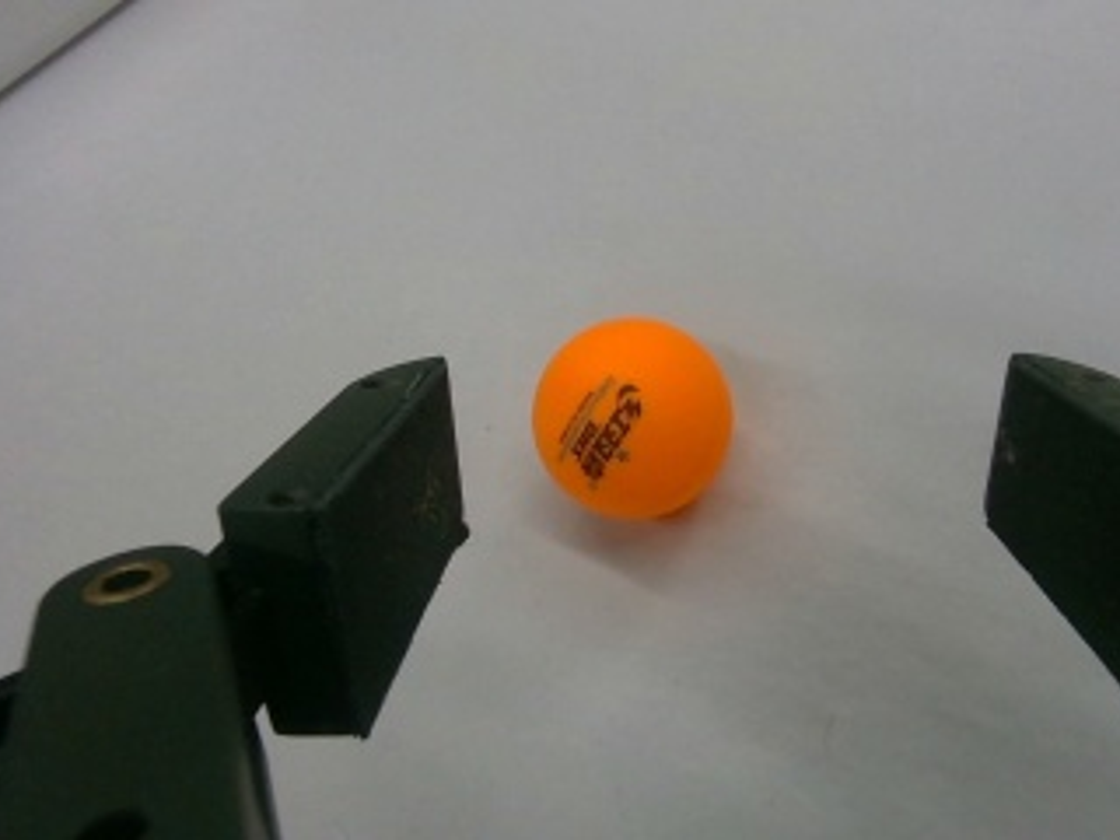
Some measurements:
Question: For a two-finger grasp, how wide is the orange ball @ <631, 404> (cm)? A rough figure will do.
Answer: The orange ball @ <631, 404>: about 4 centimetres.

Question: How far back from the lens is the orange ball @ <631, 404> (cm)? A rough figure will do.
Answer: That's 13 centimetres.

